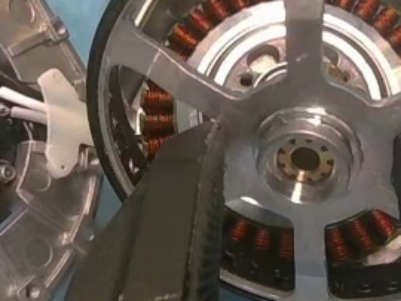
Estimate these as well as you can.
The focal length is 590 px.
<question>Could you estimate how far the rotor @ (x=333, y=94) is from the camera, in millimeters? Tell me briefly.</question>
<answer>Approximately 91 mm.</answer>
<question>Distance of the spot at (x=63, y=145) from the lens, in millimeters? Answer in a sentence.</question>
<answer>It's 124 mm away.</answer>
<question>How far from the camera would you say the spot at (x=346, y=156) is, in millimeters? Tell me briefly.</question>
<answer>95 mm, roughly.</answer>
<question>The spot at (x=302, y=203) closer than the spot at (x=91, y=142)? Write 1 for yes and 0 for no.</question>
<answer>1</answer>
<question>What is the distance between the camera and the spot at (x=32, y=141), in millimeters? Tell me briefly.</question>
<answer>Maybe 122 mm.</answer>
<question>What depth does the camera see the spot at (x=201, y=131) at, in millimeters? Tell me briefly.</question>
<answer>Roughly 89 mm.</answer>
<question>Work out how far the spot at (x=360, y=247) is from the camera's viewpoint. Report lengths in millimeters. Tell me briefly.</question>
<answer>114 mm, roughly.</answer>
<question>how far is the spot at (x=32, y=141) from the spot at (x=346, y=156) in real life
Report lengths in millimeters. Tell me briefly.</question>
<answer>Straight line: 64 mm.</answer>
